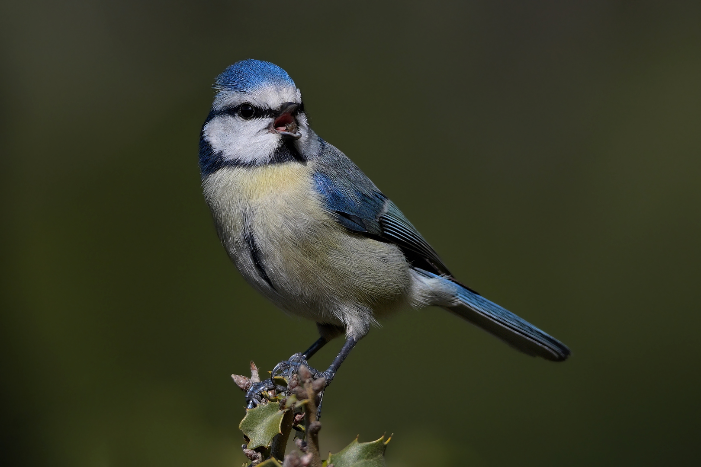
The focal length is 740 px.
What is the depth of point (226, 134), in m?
0.19
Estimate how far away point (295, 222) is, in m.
0.18
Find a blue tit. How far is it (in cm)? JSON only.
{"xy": [323, 224], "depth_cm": 18.4}
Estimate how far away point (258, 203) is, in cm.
17.8
